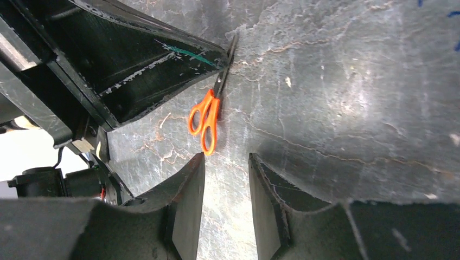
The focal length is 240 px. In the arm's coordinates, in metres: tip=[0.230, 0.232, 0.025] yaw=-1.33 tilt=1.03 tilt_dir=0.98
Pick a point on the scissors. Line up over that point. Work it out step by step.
Scissors: at (208, 108)
Going straight down, the gripper lands at: (247, 151)
Error right in the image ~ -0.036 m
Error up in the image ~ 0.027 m
Image right, in the arm's axes = (cos(yaw), sin(yaw)) = (cos(-1.33), sin(-1.33)) = (0.238, -0.971)
Image up, in the arm's axes = (-sin(yaw), cos(yaw)) = (0.971, 0.238)
Move = error right * image right + error up * image up = -0.036 * (0.238, -0.971) + 0.027 * (0.971, 0.238) = (0.018, 0.041) m
Target = tip + move = (0.230, 0.232) + (0.018, 0.041) = (0.248, 0.273) m
Distance to move = sqrt(0.018**2 + 0.041**2) = 0.045 m
Lined up to begin with (within 0.02 m)? 0.045 >= 0.02, so no
